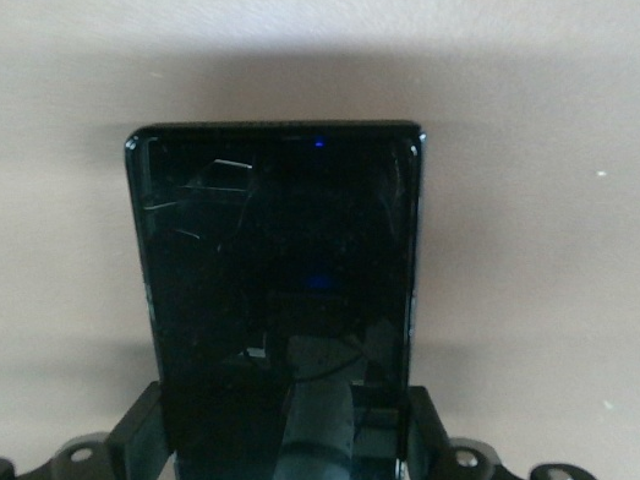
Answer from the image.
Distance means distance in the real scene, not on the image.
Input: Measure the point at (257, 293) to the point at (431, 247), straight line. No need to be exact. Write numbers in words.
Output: two inches
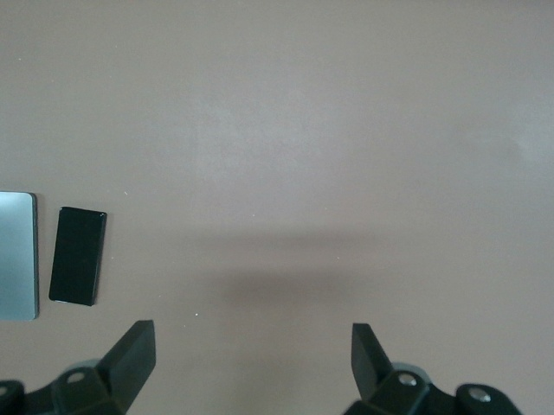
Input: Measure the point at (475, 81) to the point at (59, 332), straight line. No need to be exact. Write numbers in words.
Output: thirty-two inches
